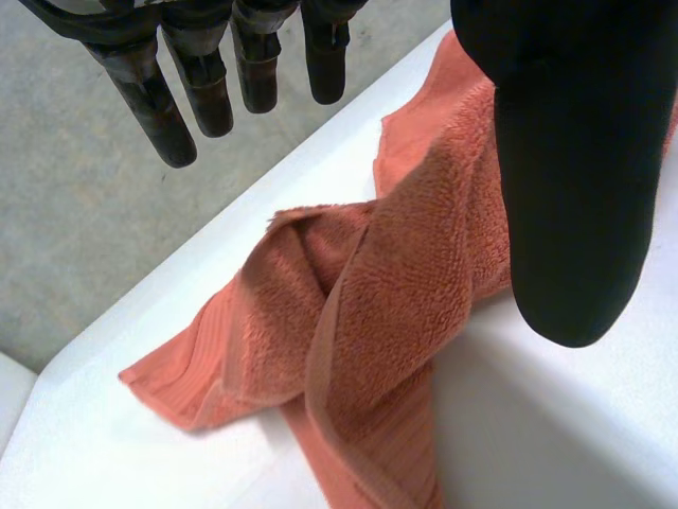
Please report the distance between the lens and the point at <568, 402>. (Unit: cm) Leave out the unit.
18.1
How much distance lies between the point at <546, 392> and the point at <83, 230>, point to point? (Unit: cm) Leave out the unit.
67.5
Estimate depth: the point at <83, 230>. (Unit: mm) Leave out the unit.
639
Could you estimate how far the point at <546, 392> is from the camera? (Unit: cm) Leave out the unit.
18.9
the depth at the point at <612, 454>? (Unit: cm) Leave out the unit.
16.0
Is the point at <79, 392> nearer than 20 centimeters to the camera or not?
no
